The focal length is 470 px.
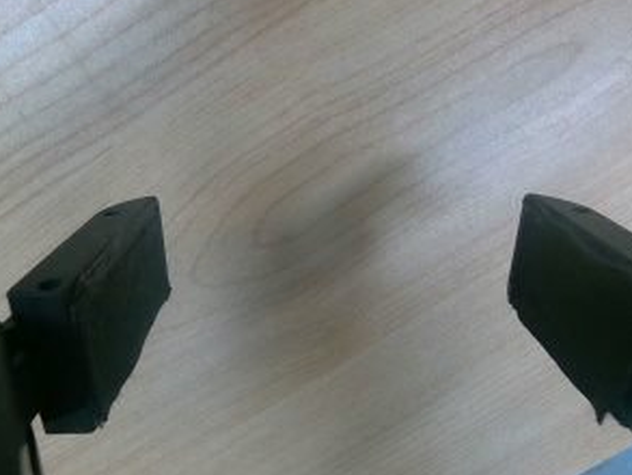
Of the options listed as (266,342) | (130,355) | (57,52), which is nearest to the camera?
(130,355)

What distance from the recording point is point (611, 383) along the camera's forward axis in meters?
0.076

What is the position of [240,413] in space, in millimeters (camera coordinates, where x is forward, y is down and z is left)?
(149, 56, 24)

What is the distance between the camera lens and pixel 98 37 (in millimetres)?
120

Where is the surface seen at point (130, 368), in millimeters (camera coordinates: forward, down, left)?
(83, 23, 33)

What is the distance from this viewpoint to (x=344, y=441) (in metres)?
0.154

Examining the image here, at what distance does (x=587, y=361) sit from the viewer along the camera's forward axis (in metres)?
0.082

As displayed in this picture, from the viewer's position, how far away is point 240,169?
13.1 cm

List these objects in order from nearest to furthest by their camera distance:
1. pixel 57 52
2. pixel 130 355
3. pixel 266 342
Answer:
pixel 130 355
pixel 57 52
pixel 266 342

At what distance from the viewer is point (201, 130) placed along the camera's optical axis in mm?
127

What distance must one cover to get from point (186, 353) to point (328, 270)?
5.1cm

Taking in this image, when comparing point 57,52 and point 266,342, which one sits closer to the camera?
point 57,52

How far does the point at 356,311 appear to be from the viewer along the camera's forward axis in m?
0.143

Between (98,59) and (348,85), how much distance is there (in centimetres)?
6.7

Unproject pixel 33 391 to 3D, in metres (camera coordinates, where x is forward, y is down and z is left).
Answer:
(0.069, 0.023, 0.042)

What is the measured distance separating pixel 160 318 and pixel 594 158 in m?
0.136

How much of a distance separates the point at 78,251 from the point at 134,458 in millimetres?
104

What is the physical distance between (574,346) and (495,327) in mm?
64

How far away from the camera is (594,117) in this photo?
0.438ft

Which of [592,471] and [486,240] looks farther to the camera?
[592,471]

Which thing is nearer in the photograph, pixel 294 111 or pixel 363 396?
pixel 294 111

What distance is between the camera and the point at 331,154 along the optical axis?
13.1 cm

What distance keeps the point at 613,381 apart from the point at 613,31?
0.101 meters
